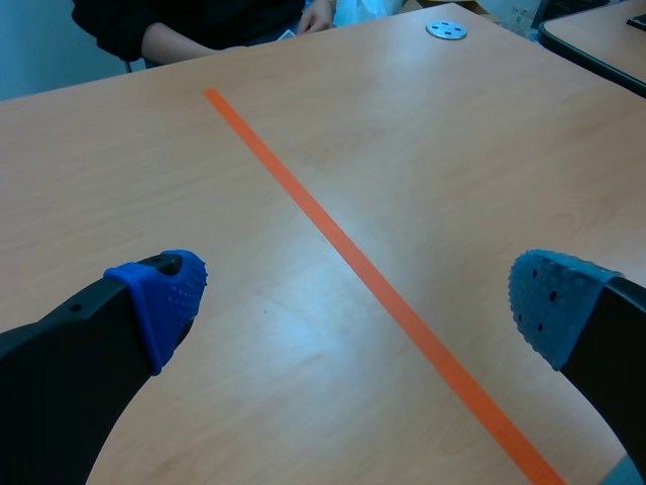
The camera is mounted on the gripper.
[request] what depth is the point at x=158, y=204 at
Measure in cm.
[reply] 39.5 centimeters
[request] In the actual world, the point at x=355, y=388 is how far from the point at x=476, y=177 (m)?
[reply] 0.281 meters
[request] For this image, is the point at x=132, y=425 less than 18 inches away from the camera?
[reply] Yep
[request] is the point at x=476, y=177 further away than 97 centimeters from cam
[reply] Nope
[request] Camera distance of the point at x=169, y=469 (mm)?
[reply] 260 millimeters
